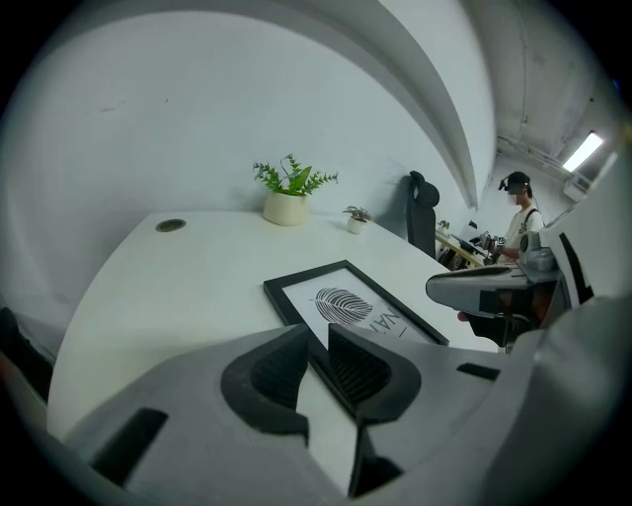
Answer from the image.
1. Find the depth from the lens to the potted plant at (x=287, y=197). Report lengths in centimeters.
34.8 centimeters
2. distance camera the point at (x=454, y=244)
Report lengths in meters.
1.063 meters
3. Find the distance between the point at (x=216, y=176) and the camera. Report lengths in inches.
12.9 inches
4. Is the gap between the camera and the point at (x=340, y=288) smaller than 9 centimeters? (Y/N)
N
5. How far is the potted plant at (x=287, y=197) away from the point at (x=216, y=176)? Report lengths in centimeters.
20.6 centimeters
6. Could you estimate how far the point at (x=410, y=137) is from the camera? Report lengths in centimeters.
58.0 centimeters
